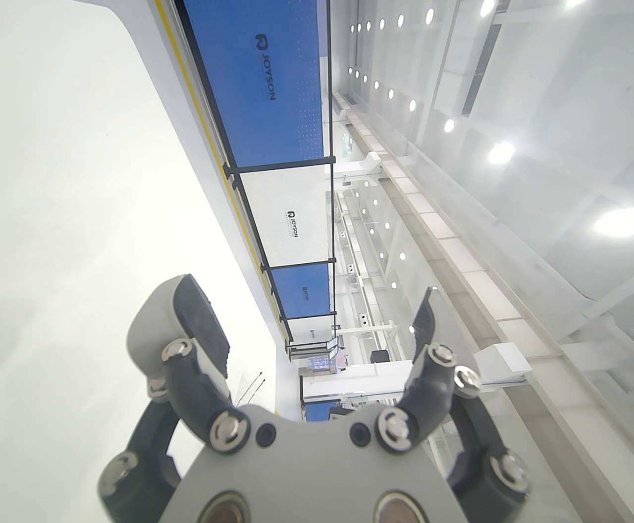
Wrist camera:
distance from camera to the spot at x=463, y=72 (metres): 3.28
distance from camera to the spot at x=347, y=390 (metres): 3.07
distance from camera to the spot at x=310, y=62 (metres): 1.20
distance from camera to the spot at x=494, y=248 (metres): 3.43
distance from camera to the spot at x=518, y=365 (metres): 2.60
